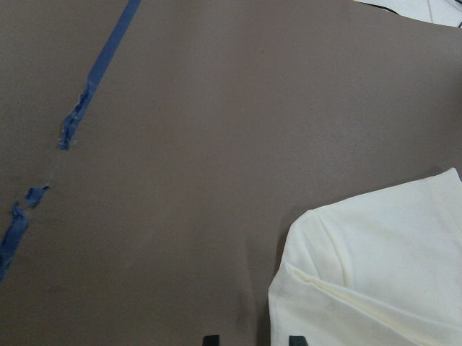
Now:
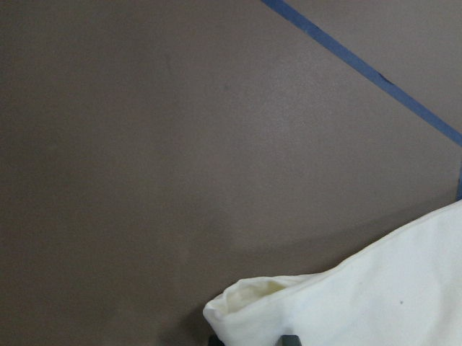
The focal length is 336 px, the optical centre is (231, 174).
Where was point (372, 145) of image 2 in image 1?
out of view
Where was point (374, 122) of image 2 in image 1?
out of view
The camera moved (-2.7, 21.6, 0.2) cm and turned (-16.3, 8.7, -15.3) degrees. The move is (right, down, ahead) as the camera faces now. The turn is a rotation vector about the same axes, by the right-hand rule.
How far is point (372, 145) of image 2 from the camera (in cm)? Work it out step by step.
Match in image 1: out of view, so can't triangulate
Depth by eye ≈ 22.2 cm
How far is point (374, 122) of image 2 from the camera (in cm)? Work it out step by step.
Match in image 1: out of view, so can't triangulate
Depth by eye ≈ 22.5 cm
